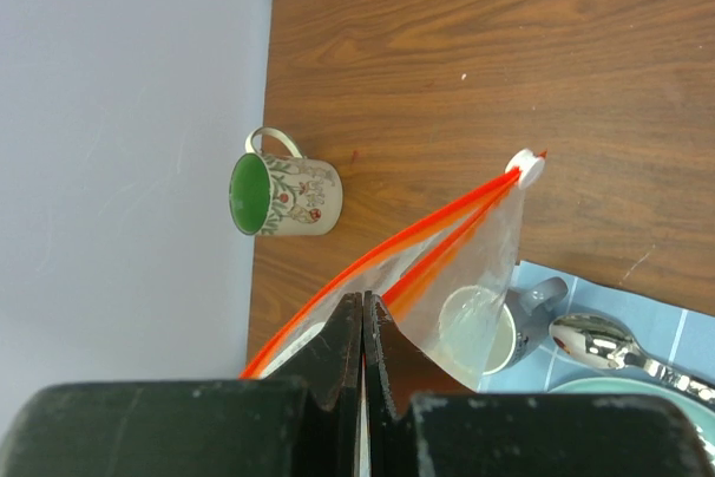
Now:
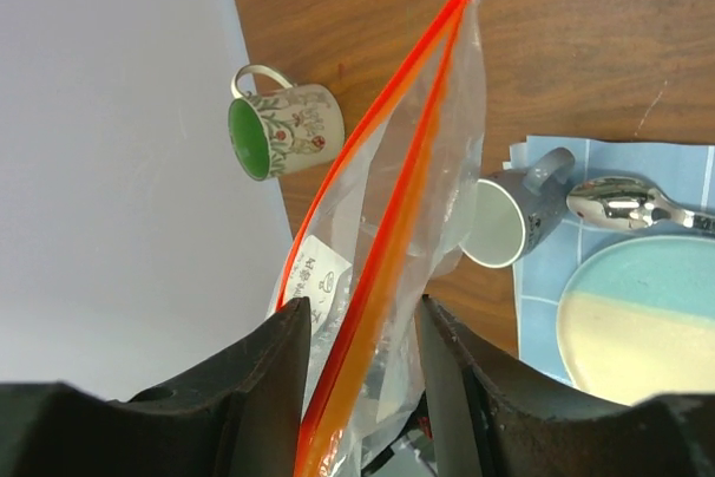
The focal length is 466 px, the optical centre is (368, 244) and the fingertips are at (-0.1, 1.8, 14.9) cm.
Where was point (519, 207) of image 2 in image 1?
[514, 322]
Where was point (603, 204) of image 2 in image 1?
[586, 339]
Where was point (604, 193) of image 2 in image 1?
[591, 329]
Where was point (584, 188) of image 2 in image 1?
[571, 320]
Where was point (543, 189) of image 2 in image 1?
[534, 311]
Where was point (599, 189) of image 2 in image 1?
[588, 324]
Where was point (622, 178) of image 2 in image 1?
[604, 319]
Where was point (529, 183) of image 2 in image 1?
[525, 302]
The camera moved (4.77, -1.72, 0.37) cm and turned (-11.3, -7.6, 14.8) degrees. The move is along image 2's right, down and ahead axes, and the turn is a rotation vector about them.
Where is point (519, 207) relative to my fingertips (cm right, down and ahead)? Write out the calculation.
Same point in image 1: (514, 322)
Lens distortion: small
Without the rotation = (514, 322) rotated by (11.3, 7.6, -14.8) degrees = (588, 182)
Shift in x = 588 - 519 = 69 px
Pixels from centre = 588 - 368 = 220 px
Depth = (focal length * move right - pixels from centre * move ahead) / shift = (466 * 4.77 - 220 * 0.37) / 69 = (2222.82 - 81.4) / 69 = 2141.42 / 69 = 31.0 cm
Right of the camera = (x - centre x) * depth / focal length = (519 - 368) * 31.0 / 466 = 10.0 cm
Down from the camera = (y - centre y) * depth / focal length = (207 - 244) * 31.0 / 466 = -2.5 cm
Offset = (right, down, depth) - fingertips = (10.0, -2.5, 31.0) - (-0.1, 1.8, 14.9) = (10.1, -4.3, 16.1) cm
If I closed now, would that point be between the fingertips? no
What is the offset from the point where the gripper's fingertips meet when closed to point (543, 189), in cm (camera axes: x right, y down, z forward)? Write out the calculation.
Same point in image 1: (534, 311)
Lens distortion: small
Without the rotation = (534, 311) rotated by (11.3, 7.6, -14.8) degrees = (608, 165)
Shift in x = 608 - 543 = 65 px
Pixels from centre = 608 - 368 = 240 px
Depth = (focal length * move right - pixels from centre * move ahead) / shift = (466 * 4.77 - 240 * 0.37) / 65 = (2222.82 - 88.8) / 65 = 2134.02 / 65 = 32.8 cm
Right of the camera = (x - centre x) * depth / focal length = (543 - 368) * 32.8 / 466 = 12.3 cm
Down from the camera = (y - centre y) * depth / focal length = (189 - 244) * 32.8 / 466 = -3.9 cm
Offset = (right, down, depth) - fingertips = (12.3, -3.9, 32.8) - (-0.1, 1.8, 14.9) = (12.4, -5.7, 17.9) cm
If I closed now, would that point be between the fingertips? no
